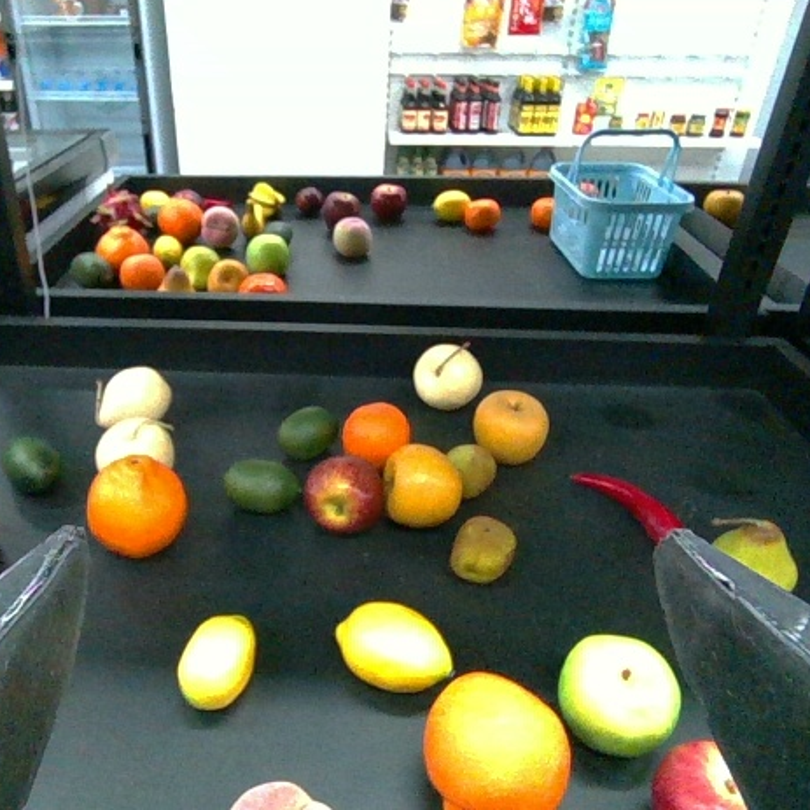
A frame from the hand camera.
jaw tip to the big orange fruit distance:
41.5 centimeters.
